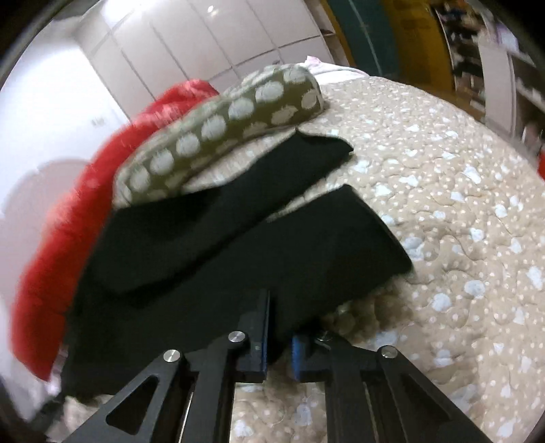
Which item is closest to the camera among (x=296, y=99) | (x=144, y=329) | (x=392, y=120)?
(x=144, y=329)

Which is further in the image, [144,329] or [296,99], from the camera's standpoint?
[296,99]

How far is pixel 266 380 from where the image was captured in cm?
10.2

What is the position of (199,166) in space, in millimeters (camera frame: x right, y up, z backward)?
(-125, 128, -323)

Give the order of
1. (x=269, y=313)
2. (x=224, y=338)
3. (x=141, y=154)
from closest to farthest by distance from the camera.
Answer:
1. (x=224, y=338)
2. (x=269, y=313)
3. (x=141, y=154)

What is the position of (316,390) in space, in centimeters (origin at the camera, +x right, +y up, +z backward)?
(2.2, -7.5, -8.6)

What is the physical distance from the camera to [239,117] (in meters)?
0.268

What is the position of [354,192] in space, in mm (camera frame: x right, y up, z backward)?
(57, 35, -138)

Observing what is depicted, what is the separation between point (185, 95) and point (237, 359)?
1240mm

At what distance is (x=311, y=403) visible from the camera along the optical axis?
0.272ft

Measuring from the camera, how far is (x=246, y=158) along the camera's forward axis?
0.937ft

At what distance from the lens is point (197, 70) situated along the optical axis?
1350mm

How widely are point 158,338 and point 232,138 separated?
0.287m

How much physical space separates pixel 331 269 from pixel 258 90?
0.277m

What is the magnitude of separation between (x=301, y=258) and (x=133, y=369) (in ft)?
0.559

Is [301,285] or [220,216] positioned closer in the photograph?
[301,285]

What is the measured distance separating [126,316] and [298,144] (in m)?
0.261

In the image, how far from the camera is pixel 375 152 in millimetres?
172

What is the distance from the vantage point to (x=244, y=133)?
0.293 meters

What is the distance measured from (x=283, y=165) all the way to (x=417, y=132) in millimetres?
152

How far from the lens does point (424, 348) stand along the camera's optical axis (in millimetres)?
74

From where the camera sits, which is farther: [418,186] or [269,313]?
[418,186]

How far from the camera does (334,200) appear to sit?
0.472ft
